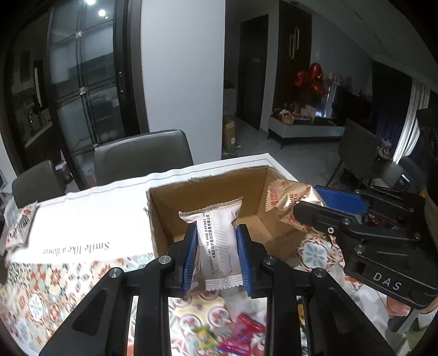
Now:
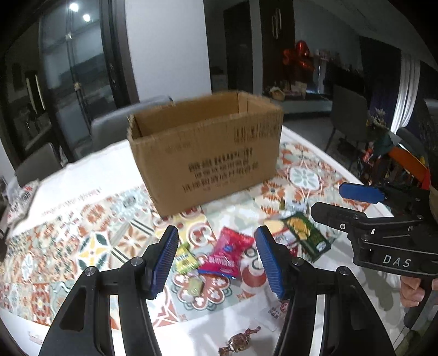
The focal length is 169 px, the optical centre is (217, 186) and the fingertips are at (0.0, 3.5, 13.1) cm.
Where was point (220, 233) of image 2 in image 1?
[237, 318]
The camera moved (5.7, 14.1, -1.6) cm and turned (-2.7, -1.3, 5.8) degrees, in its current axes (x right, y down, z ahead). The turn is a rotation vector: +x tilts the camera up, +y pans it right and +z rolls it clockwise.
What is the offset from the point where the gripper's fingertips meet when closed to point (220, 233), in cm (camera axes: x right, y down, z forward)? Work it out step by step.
In image 1: (237, 318)
Lens distortion: too large to triangulate
Depth by eye: about 24.4 cm
Right of the camera: about 0.6 cm
Down from the camera: about 7.1 cm
From the fingertips = (right, down, depth) - fingertips = (0.6, 7.1, 24.4) - (0.0, 3.5, 13.1) = (0.6, 3.6, 11.3) cm
Between the fingers? no
